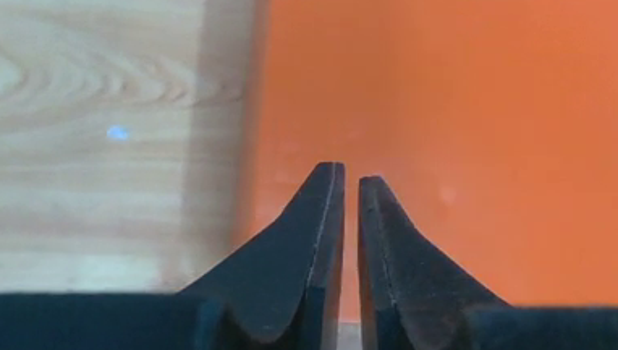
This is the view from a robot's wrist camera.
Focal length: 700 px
> Of point (393, 276) and point (547, 290), which lies nearer to the camera?
A: point (393, 276)
B: point (547, 290)
A
> How far off is point (531, 190) from whoever took this picture?
A: 0.134 metres
B: 0.646 metres
C: 0.294 metres
C
> How far does point (398, 93) sit from point (393, 276)?
A: 0.057 metres
B: 0.030 metres
C: 0.201 metres
D: 0.107 metres
C
> Tell me whether point (243, 75) is closer to the camera than point (398, 93).
A: Yes
B: No
B
> Compute the depth of point (487, 247) in camera coordinates.
A: 0.801 metres
B: 0.175 metres
C: 0.290 metres
D: 0.482 metres
C
> Estimate the distance from the camera to point (292, 94).
A: 0.779 metres
B: 0.464 metres
C: 0.277 metres
C
> Could you tell me how far apart point (243, 75) and point (531, 190) really are?
A: 0.145 metres
B: 0.319 metres
A
> Please determine how far apart point (487, 247) and point (547, 290) are.
A: 0.017 metres
B: 0.008 metres
C: 0.066 metres
D: 0.033 metres
D
